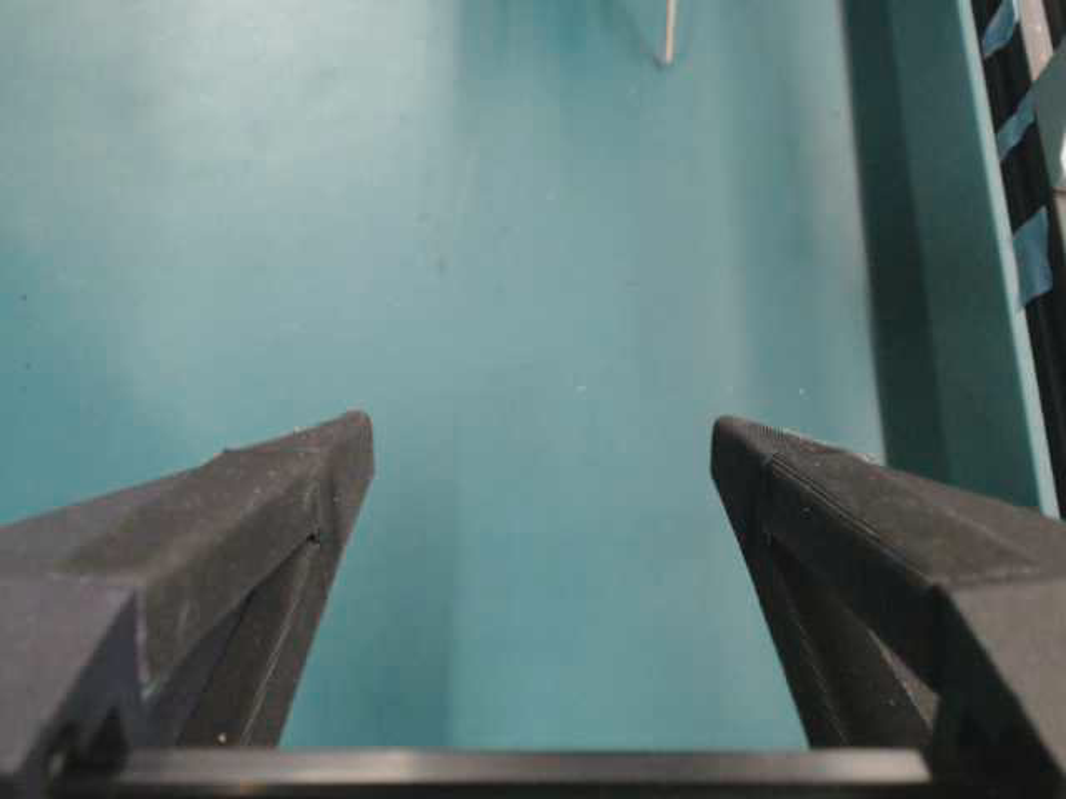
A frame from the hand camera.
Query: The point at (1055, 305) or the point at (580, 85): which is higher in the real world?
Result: the point at (1055, 305)
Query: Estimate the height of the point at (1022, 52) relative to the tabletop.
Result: 3.3 cm
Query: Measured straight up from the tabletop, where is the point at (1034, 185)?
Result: 3.0 cm
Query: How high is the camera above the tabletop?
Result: 21.6 cm
